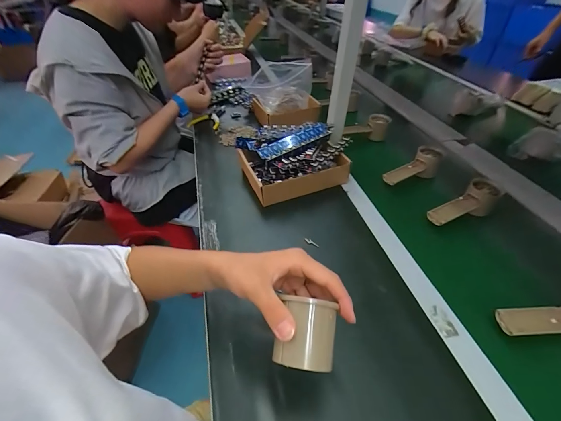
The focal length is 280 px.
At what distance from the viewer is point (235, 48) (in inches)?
49.26

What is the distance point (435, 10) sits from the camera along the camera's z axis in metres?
1.736

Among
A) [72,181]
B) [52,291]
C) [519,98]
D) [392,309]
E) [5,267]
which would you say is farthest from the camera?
[72,181]

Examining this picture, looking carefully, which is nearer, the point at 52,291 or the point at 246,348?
the point at 52,291

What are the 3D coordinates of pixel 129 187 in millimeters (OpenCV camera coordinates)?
(-456, -69, 841)

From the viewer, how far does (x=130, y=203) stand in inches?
34.13

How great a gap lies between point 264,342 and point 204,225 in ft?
0.770

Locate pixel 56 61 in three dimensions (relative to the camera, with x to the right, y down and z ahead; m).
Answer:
(-0.455, -0.302, 0.564)

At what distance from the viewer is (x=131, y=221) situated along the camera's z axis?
0.950 meters

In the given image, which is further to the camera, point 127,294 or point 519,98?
point 519,98

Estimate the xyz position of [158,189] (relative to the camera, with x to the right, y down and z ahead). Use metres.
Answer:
(-0.367, -0.065, 0.839)

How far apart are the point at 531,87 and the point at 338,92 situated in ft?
2.652

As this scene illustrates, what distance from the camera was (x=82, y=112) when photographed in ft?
1.969

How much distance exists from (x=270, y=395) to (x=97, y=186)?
2.862 ft

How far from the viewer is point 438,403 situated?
330mm

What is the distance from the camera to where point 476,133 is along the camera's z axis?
1.041 meters

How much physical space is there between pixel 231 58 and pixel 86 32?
2.081 ft

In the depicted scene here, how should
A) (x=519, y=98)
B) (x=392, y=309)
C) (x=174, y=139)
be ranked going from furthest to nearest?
1. (x=519, y=98)
2. (x=174, y=139)
3. (x=392, y=309)

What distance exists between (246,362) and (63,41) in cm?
68.9

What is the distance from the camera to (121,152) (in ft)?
2.159

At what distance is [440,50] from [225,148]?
52.17 inches

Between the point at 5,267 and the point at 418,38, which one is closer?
the point at 5,267

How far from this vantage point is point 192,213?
0.910m
